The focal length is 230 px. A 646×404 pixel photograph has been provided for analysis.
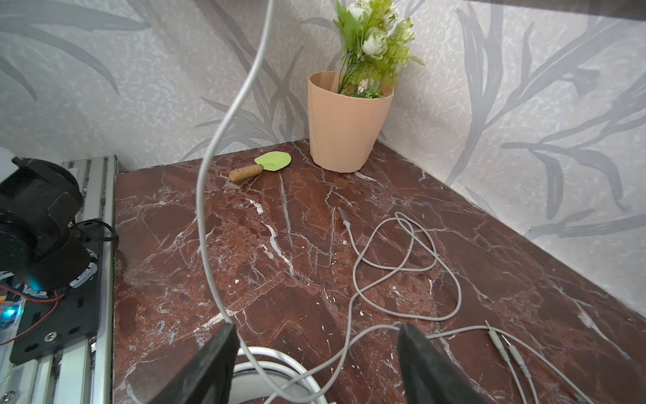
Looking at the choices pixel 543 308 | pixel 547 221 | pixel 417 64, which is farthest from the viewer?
pixel 417 64

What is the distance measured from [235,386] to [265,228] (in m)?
0.23

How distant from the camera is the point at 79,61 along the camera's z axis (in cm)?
43.0

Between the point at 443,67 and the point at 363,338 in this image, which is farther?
the point at 443,67

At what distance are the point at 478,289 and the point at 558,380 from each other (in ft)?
0.41

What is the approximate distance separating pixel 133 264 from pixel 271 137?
19.60 inches

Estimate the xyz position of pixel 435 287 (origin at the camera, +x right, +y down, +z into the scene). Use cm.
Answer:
(19.9, 12.9, 37.4)

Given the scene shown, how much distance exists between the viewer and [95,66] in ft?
1.46

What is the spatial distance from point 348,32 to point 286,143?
300 millimetres

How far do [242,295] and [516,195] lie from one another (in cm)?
60.6

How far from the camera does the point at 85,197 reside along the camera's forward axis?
43.6 cm

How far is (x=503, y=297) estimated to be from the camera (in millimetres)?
374

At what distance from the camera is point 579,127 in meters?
0.41

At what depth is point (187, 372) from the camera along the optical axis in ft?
0.22

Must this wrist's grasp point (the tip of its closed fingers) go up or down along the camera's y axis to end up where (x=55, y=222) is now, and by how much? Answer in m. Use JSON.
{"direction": "up", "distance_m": 0.032}

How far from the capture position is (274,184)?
0.52 metres

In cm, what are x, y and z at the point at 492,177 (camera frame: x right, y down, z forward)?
(42.6, -5.9, 54.4)

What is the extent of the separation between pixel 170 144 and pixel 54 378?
480mm

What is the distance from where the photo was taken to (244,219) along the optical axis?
17.16 inches

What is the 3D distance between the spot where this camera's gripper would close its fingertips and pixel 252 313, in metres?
0.25

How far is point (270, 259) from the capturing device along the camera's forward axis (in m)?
0.38

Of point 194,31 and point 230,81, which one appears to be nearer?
point 194,31

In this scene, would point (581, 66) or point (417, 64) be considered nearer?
point (581, 66)

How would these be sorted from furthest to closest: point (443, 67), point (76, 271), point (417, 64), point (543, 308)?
point (417, 64) > point (443, 67) > point (543, 308) > point (76, 271)

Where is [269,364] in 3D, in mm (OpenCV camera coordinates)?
(-49, 164, 249)

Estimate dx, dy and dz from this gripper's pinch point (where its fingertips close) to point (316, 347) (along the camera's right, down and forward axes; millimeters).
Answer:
(3, 121, 196)

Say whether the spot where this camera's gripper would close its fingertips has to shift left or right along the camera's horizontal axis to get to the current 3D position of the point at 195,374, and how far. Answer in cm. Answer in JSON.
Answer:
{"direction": "left", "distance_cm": 3.4}
